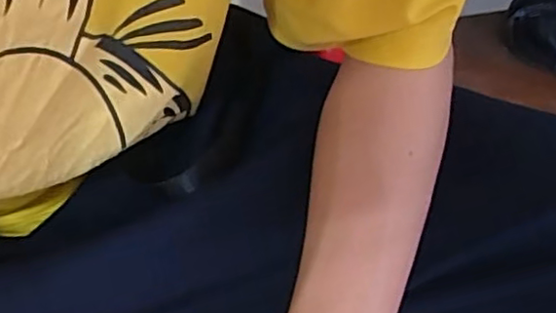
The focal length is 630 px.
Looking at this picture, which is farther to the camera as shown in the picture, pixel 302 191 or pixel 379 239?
pixel 302 191

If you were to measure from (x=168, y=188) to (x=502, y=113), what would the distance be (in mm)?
213

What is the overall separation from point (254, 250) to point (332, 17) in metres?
0.124

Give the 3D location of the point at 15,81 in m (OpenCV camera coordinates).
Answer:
(-0.100, -0.029, 0.252)

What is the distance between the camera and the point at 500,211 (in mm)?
388

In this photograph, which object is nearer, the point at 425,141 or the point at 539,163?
the point at 425,141

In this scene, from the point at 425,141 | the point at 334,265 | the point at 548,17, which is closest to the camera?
the point at 334,265

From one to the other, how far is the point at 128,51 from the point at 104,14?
2.8cm

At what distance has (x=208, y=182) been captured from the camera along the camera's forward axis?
14.36 inches

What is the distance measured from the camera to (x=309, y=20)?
316 mm

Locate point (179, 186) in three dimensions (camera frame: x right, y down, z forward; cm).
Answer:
(-5.6, 1.7, 36.8)

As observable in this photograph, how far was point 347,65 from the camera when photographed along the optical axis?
1.134 feet

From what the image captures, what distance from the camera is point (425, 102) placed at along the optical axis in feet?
1.058

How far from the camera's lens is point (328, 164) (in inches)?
12.43

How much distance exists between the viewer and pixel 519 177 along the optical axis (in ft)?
1.258

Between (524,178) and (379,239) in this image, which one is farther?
(524,178)

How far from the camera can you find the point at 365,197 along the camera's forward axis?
0.288m

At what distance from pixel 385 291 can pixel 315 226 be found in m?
0.046

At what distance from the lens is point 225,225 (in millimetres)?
343

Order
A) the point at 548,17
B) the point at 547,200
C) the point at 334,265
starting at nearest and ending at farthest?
the point at 334,265 → the point at 547,200 → the point at 548,17

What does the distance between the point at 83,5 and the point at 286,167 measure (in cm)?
13.8

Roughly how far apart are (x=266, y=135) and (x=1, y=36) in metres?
0.168

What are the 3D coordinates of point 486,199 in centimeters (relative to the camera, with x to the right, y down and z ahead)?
(13.5, 2.8, 39.9)
